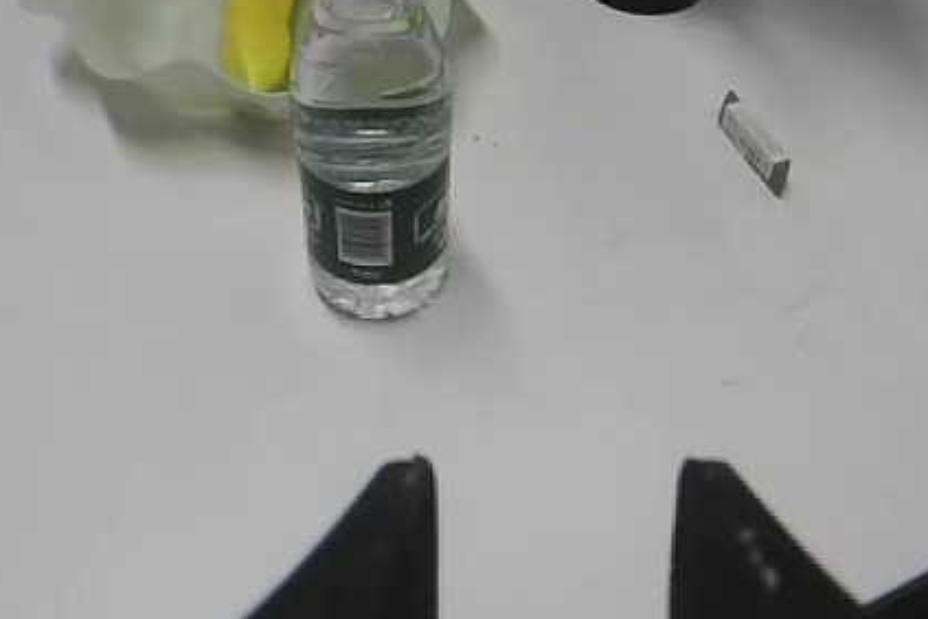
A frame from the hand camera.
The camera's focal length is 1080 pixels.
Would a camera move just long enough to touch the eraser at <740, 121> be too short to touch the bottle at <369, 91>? no
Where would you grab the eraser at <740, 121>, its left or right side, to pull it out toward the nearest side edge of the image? right
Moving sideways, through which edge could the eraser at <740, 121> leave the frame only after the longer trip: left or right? left
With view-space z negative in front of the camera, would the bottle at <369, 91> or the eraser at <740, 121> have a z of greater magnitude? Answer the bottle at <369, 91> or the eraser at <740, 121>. the eraser
